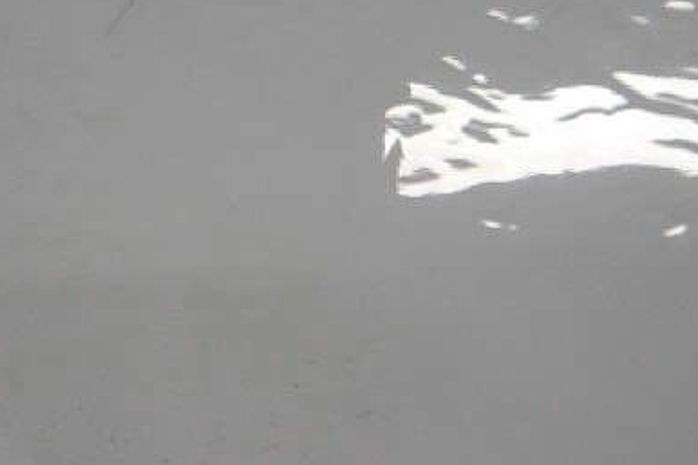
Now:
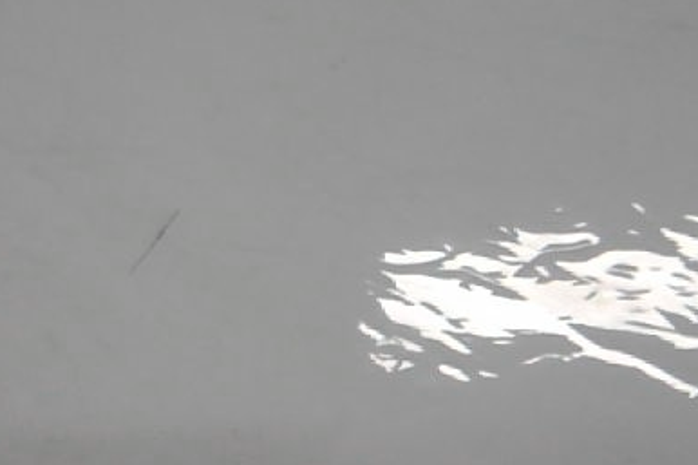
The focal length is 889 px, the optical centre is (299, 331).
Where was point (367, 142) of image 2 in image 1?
out of view
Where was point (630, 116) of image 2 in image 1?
out of view
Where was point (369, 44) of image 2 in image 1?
out of view
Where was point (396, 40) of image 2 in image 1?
out of view
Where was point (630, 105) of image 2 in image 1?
out of view
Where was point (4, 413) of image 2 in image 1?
out of view
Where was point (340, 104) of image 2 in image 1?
out of view
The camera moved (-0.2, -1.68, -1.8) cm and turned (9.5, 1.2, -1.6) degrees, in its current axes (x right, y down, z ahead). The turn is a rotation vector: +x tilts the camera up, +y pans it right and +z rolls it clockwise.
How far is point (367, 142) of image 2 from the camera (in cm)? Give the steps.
Same point in image 1: out of view, so can't triangulate
Depth by eye ≈ 20.7 cm
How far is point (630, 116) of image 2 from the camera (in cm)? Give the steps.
Same point in image 1: out of view, so can't triangulate
Depth by eye ≈ 20.3 cm
